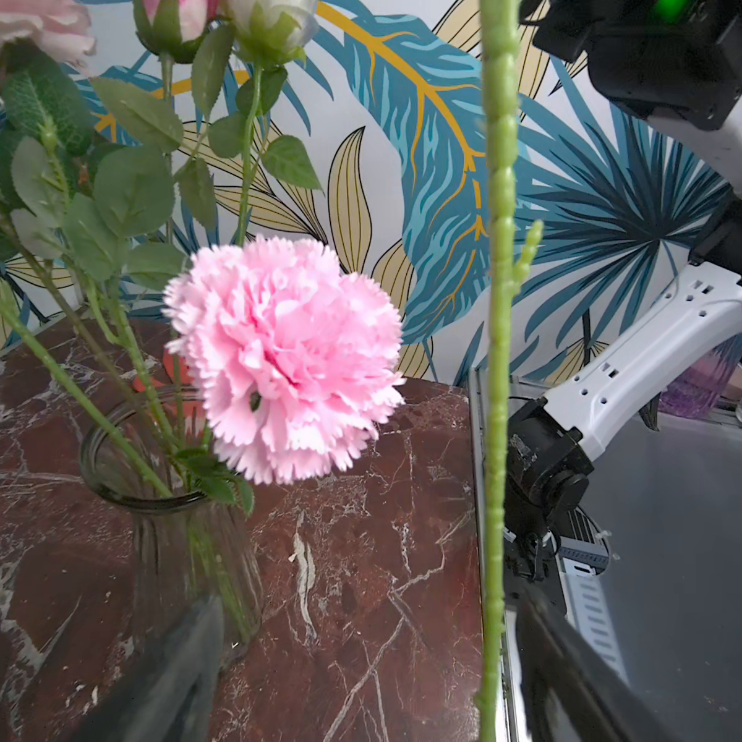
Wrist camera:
1. Tool tip moves 60 centimeters along its heading. Still short of the thin green stem at [258, 70] afterwards?
no
2. For alignment with the pink carnation at [287, 344], how should the TCP move sideways and vertically in the tool frame, in centimeters? Positive means left and down.
[2.2, -4.2]
3. The pink carnation at [287, 344] — how far ahead of the fingertips along the approach axis, in centimeters?
4.3
4. How far does the thin green stem at [258, 70] sit to either side of the jaws, in centimeters? Count left as positive.
7.4
